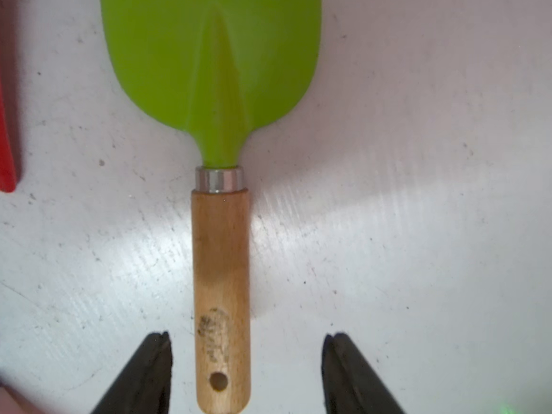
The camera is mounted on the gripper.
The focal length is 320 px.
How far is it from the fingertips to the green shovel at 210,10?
101 mm.
